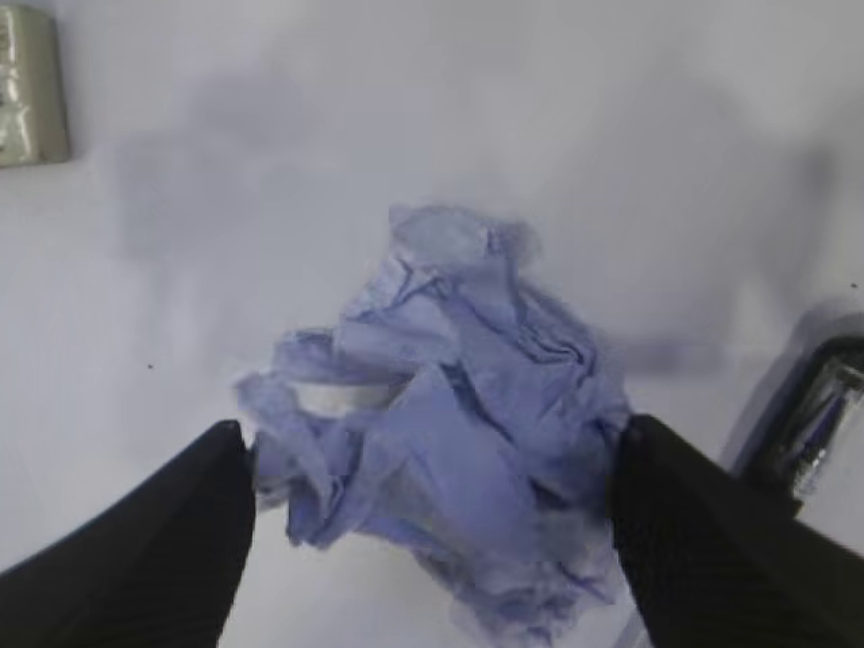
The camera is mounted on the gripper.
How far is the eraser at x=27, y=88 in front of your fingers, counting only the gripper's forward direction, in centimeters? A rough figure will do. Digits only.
4

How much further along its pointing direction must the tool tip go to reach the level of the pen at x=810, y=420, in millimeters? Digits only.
16

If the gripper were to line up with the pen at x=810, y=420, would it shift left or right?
right

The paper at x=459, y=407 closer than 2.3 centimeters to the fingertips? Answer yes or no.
yes

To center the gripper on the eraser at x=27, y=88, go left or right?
left

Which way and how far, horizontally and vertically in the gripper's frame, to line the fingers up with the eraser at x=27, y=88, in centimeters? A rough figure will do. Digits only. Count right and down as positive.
(-8, -6)

